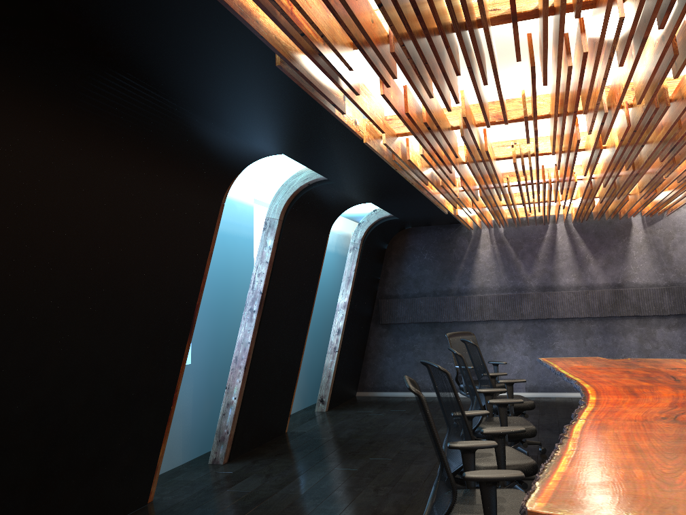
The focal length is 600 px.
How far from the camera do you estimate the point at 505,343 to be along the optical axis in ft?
35.6

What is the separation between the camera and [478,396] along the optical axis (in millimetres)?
5325

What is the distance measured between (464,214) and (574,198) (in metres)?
1.71

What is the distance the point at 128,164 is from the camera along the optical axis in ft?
14.1

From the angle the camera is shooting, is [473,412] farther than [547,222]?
No

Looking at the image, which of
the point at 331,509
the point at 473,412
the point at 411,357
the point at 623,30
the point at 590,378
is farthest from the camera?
the point at 411,357

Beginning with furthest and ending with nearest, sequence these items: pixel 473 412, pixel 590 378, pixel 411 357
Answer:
pixel 411 357
pixel 590 378
pixel 473 412

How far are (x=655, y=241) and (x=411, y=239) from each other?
4.19 metres

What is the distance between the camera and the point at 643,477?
9.49 ft

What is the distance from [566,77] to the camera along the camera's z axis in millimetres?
3514

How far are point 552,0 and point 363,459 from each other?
5.37 meters

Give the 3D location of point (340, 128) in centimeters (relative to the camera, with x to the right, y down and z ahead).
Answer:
(-2, -104, 472)

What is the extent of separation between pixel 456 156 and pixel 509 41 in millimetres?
1189

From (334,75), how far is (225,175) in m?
2.35

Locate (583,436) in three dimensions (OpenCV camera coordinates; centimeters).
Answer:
(144, 106, 377)

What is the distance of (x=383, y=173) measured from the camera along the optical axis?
21.1 ft

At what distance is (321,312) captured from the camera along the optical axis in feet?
37.7

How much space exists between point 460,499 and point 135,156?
10.1 feet

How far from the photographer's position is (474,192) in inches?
289

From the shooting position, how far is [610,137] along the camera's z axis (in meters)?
5.47

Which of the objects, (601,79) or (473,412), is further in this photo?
(473,412)

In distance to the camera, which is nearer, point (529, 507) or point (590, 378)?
point (529, 507)

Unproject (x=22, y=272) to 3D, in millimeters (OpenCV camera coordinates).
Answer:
(-1953, 87, 3686)
